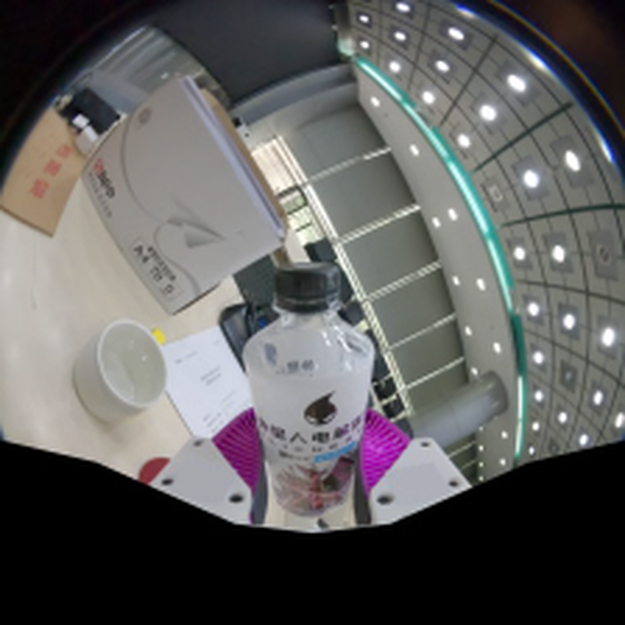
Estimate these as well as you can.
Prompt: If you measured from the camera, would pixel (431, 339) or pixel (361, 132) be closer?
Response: Looks like pixel (361, 132).

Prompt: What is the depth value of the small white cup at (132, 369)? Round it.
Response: Roughly 0.2 meters from the viewpoint.

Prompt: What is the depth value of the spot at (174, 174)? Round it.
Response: 0.2 meters, roughly.

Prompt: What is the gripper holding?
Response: A clear plastic drink bottle

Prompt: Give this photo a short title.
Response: Gripper at Work in an Office

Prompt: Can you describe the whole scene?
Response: A gripper with purple pads holds a clear bottle with a black cap in what looks like an office. Nearby on a pale table are a white cup, a printed sheet of paper, a large white box and a brown package. The fisheye view also shows a ceiling with many lights, a green strip and a row of window blinds.

